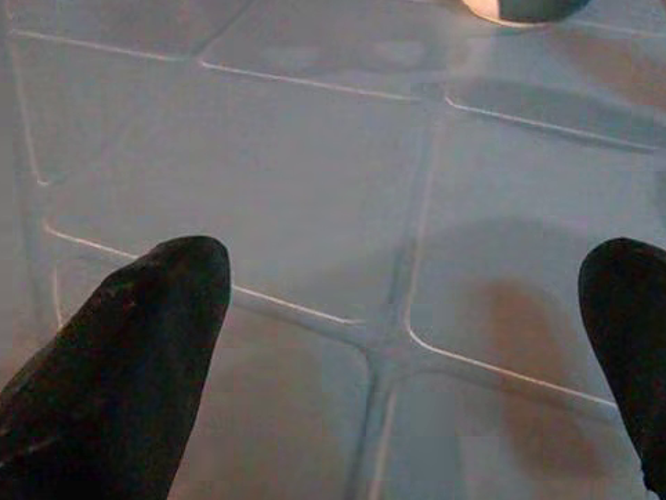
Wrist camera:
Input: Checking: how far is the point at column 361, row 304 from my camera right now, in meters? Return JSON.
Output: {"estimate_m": 0.13}
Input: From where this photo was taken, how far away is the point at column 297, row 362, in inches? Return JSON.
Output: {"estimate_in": 5}
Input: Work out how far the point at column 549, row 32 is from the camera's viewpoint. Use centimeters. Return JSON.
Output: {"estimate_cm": 23}
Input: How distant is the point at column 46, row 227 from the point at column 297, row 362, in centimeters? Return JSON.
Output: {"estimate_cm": 8}
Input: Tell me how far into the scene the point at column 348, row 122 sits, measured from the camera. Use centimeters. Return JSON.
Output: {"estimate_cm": 18}
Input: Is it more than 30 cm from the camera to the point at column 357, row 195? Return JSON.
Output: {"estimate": false}
